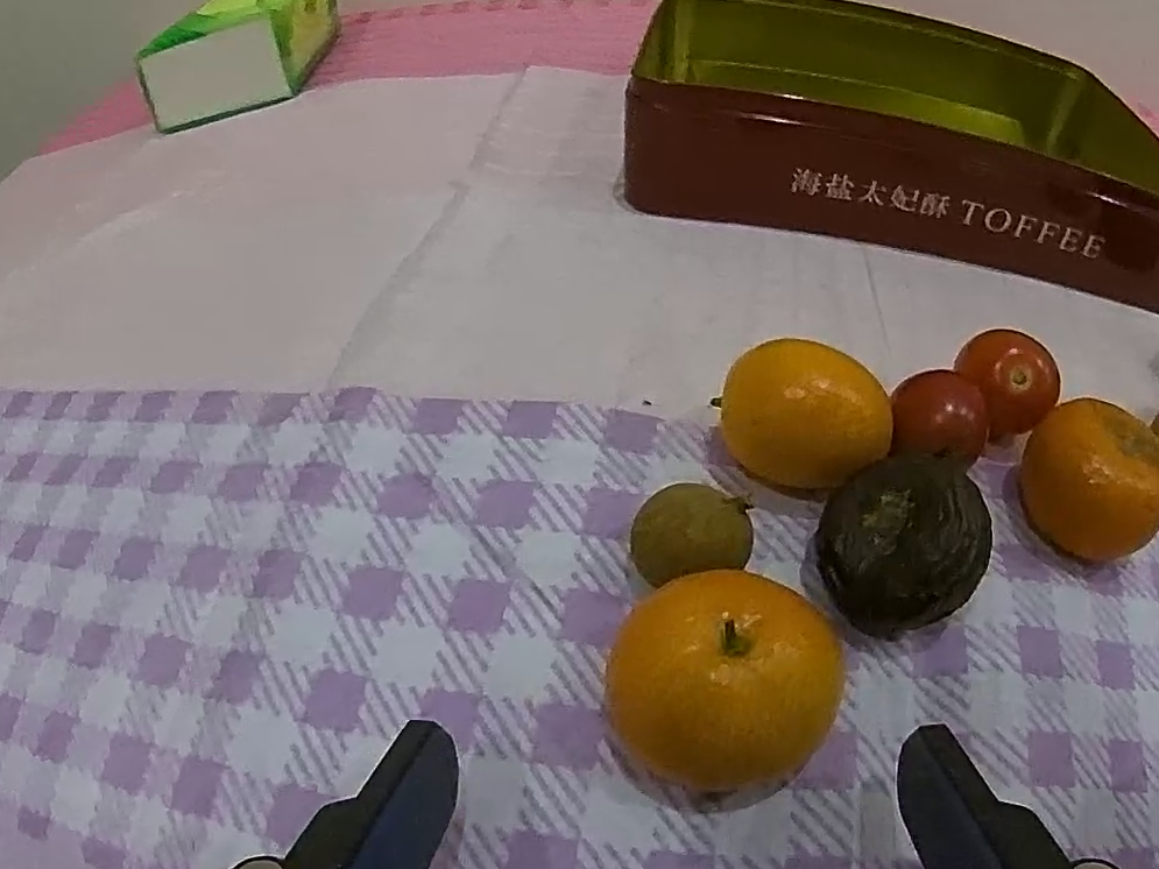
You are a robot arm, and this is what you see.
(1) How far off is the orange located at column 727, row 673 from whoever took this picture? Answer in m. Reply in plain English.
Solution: The orange located at column 727, row 673 is at a depth of 0.112 metres.
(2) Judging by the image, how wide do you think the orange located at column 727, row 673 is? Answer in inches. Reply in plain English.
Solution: Measured across, the orange located at column 727, row 673 comes to 1.6 inches.
